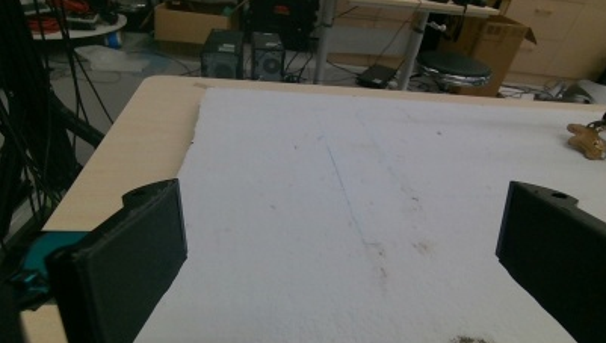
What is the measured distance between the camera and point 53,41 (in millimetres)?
2183

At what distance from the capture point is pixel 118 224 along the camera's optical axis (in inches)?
2.61

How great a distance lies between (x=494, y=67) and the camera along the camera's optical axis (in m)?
2.071

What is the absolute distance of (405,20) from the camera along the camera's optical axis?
2321mm

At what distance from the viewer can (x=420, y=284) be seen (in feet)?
0.689

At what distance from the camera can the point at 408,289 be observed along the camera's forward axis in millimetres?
206

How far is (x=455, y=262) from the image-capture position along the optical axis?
22.9cm

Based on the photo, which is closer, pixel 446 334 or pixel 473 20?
pixel 446 334

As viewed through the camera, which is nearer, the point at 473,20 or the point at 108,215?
the point at 108,215

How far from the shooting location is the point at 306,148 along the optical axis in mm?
326

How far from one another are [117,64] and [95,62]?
4.57 inches

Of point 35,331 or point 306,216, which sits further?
point 306,216

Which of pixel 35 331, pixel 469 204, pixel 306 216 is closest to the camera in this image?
pixel 35 331

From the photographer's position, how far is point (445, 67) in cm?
136.1

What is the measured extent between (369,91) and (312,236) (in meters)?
0.328

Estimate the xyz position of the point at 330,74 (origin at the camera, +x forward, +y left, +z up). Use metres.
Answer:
(2.364, -0.195, 0.695)

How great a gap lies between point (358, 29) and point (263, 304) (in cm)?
249.2

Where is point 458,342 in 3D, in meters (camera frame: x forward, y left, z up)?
(0.181, -0.088, -0.096)

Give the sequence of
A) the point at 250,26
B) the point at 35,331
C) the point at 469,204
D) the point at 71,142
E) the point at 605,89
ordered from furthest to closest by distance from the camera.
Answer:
the point at 250,26 > the point at 605,89 > the point at 71,142 > the point at 469,204 > the point at 35,331

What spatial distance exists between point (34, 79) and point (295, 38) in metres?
1.994

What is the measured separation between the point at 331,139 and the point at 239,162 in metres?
0.103

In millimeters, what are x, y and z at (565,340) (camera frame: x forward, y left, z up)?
(188, -155, -100)

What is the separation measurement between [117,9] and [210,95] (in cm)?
283.1
